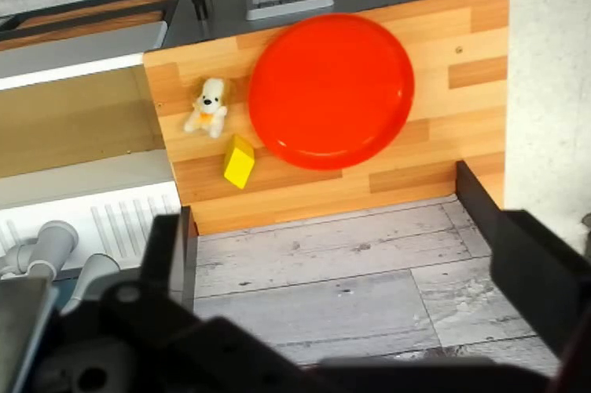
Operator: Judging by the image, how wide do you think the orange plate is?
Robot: about 7.0 in
